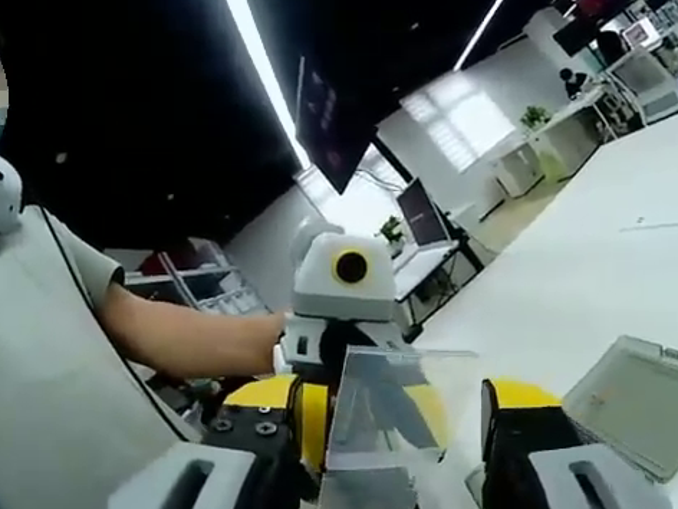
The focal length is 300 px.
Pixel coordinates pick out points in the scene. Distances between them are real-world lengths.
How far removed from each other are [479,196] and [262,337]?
4.829m

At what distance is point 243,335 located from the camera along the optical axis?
1.065 feet

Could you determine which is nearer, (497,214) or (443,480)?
(443,480)

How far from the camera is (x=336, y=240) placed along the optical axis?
21.6 cm

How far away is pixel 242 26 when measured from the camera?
1335mm

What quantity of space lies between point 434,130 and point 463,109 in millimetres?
673

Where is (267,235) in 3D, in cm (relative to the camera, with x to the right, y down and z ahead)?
(-113.7, -30.1, 473.6)

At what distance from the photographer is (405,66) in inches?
147.49

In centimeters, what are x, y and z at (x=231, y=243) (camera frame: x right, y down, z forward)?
(-177.0, -16.6, 477.7)

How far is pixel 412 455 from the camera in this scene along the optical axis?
0.361 ft

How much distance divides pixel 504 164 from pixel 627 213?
4.168 m

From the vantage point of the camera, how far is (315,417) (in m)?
0.121

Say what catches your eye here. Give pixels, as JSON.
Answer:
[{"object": "clear guide fixture", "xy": [384, 416]}, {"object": "white table", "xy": [645, 269]}]

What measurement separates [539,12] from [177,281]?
663.8 centimetres

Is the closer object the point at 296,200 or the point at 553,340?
the point at 553,340

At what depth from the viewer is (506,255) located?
2.624 ft

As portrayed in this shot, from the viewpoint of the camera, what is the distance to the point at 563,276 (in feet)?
1.525

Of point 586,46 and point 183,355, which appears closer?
point 183,355
